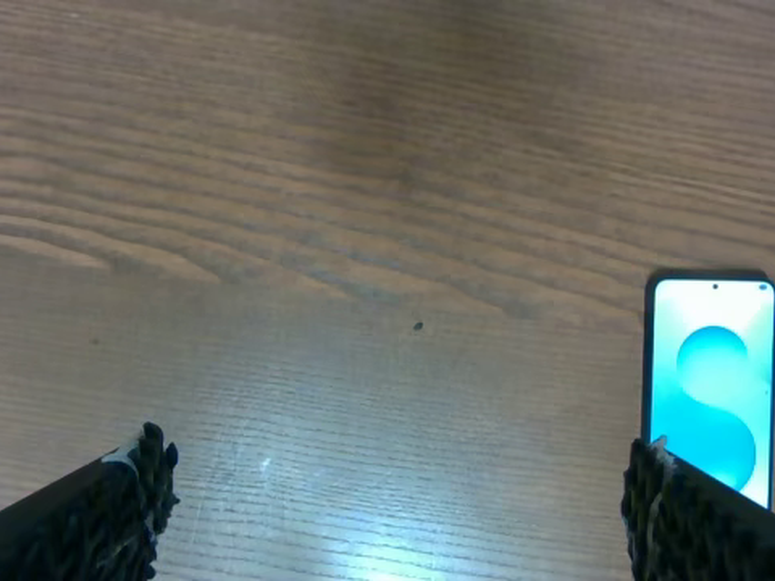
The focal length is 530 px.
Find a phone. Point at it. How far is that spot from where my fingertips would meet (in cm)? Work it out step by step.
Where the fingertips would meet: pixel (397, 476), depth ≈ 9.5 cm
Phone: pixel (712, 307), depth ≈ 29.9 cm
Forward = object depth - fingertip depth = 29.9 - 9.5 = 20.4 cm
Right of the fingertips ≈ 17.9 cm
Down from the fingertips ≈ -2.4 cm
Distance = √(forward² + right² + down²) = √(20.4² + 17.9² + (-2.4)²) = 27.2 cm
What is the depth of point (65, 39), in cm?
28.5
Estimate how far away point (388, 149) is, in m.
0.296
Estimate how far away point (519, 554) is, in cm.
30.2
